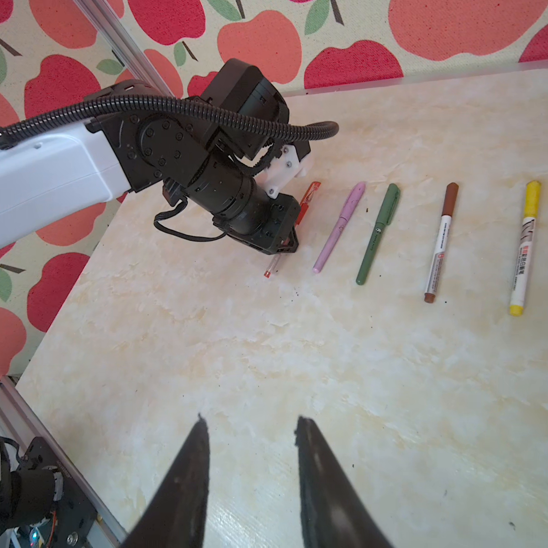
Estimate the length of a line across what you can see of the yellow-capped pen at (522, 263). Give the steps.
True size ≈ 14.3 cm
Edges: (515, 316), (535, 180)
Apparent size = sqrt((535 - 515)^2 + (316 - 180)^2) = 137 px
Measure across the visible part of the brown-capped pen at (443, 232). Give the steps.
True size ≈ 14.3 cm
Edges: (428, 302), (454, 182)
Apparent size = sqrt((454 - 428)^2 + (302 - 182)^2) = 123 px
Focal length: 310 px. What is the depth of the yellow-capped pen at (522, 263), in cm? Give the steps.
Distance = focal length * true size / apparent size = 310 * 14.3 / 137 = 32.4 cm
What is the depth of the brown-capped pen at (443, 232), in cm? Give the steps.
Distance = focal length * true size / apparent size = 310 * 14.3 / 123 = 36.0 cm
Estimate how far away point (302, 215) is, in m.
0.47
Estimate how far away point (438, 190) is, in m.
0.39
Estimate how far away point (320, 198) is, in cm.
46.9
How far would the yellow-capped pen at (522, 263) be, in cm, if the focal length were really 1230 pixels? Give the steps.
Distance = focal length * true size / apparent size = 1230 * 14.3 / 137 = 128.4 cm
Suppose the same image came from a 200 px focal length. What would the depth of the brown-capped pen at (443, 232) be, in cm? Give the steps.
Distance = focal length * true size / apparent size = 200 * 14.3 / 123 = 23.3 cm
